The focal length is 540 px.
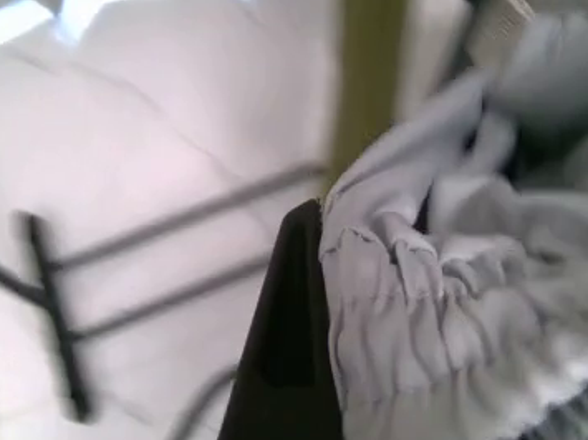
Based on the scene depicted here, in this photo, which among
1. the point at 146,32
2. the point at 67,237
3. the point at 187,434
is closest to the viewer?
the point at 187,434

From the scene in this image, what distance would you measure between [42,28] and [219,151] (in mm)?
549

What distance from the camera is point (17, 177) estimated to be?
1.09 meters

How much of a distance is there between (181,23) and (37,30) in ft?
1.11

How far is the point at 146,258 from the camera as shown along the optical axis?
101.0 cm

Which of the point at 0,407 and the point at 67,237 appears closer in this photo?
the point at 0,407

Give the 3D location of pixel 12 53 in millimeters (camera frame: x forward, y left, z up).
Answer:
(1220, 642, 380)

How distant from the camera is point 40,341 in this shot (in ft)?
3.10

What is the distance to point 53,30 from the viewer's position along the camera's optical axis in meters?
1.25

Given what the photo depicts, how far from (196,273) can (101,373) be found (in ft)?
0.78

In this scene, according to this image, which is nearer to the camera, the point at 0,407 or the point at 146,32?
the point at 0,407

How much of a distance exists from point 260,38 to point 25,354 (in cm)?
82.6

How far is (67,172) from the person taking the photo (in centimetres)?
109.3

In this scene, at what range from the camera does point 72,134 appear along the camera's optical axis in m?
1.13

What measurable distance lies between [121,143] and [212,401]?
564mm

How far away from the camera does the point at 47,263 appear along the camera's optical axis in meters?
0.99

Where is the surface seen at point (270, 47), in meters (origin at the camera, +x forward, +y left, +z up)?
(1.235, 0.052, 0.391)

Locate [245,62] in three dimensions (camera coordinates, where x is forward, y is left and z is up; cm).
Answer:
(121.5, 10.7, 35.2)

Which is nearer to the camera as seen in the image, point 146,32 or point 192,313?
point 192,313

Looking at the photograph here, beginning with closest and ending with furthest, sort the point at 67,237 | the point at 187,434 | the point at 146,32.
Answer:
the point at 187,434, the point at 67,237, the point at 146,32

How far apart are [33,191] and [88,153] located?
0.13 meters

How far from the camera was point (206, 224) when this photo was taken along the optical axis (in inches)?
40.98

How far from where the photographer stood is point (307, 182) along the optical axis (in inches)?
42.20
